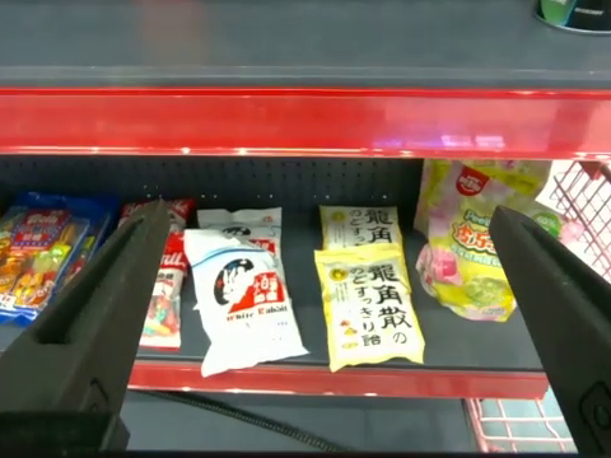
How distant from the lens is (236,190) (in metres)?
0.605

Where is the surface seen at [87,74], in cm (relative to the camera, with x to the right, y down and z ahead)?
(-11.5, -8.1, 22.1)

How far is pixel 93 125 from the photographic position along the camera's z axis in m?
0.224

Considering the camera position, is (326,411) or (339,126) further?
(326,411)

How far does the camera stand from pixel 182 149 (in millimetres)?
228

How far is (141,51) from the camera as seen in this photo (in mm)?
237

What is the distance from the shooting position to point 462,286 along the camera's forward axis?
0.489m

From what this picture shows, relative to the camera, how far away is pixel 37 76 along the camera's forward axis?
8.69 inches

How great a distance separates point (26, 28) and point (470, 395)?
530mm

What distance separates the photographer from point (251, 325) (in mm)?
464

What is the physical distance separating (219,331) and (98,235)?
25.0 cm

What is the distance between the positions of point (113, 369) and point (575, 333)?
0.325 ft

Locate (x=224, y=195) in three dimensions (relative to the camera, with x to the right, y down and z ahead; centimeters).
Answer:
(-11.8, -4.9, 61.5)

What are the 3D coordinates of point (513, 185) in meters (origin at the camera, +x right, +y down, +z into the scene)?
(0.237, -0.050, 0.481)

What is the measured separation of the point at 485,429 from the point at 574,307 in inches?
29.29

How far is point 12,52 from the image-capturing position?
0.239 m

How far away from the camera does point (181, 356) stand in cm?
47.5

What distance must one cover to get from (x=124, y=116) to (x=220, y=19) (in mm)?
96

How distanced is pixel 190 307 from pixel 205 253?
0.240 ft

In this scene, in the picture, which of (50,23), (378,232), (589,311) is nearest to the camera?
(589,311)

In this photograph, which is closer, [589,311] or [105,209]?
[589,311]

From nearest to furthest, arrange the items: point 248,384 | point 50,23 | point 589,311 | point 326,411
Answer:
point 589,311
point 50,23
point 248,384
point 326,411

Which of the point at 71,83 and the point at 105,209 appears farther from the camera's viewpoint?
the point at 105,209
